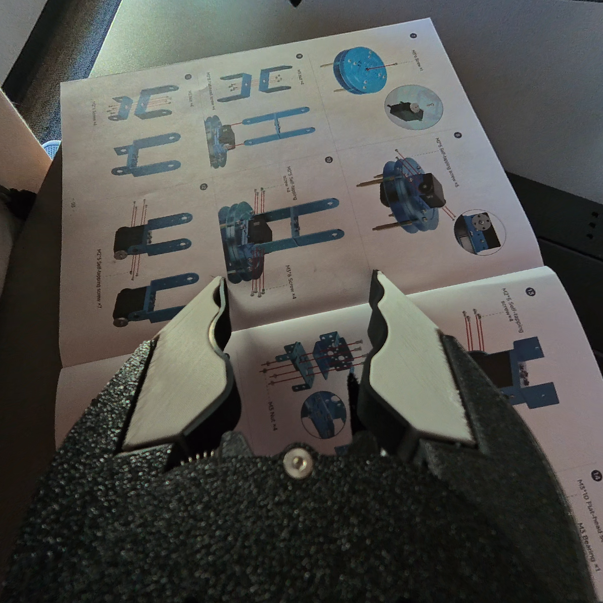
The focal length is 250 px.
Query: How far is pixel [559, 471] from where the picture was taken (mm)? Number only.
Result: 127
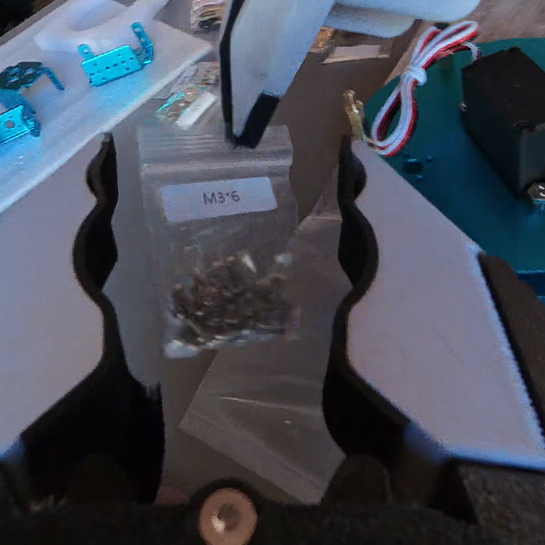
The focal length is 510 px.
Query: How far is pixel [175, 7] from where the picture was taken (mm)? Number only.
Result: 434
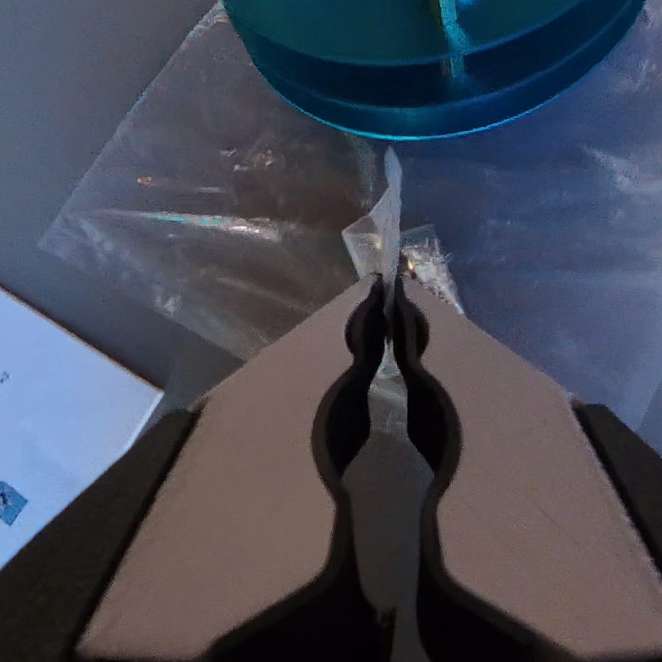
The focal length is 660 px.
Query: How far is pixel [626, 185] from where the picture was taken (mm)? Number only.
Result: 162
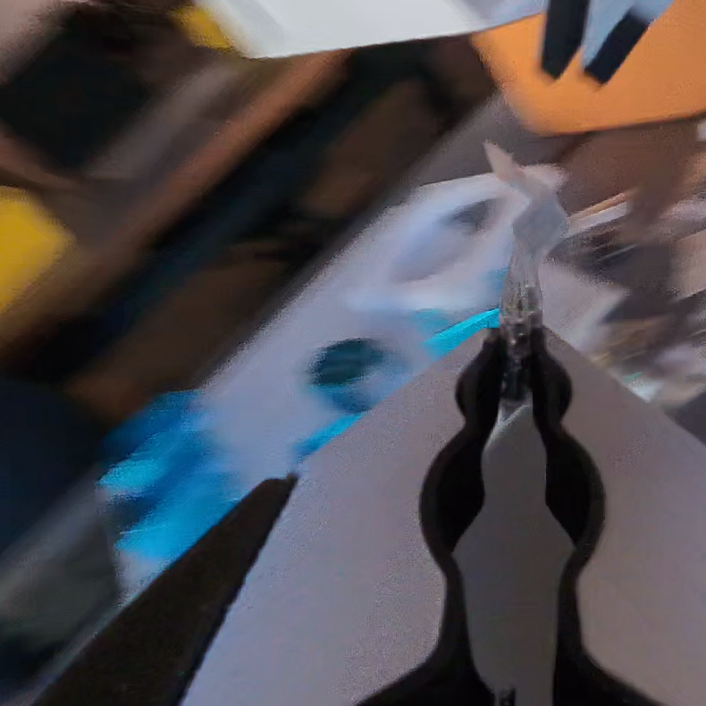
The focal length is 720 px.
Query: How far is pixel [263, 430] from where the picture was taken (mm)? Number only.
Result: 491
